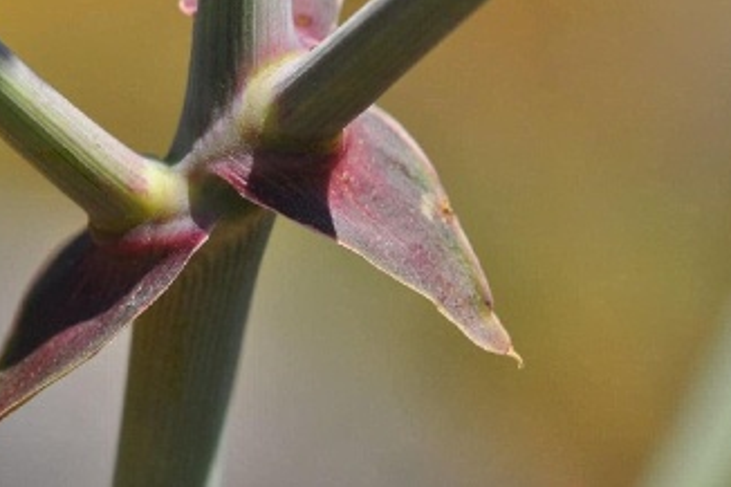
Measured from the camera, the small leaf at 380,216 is 4 inches away.
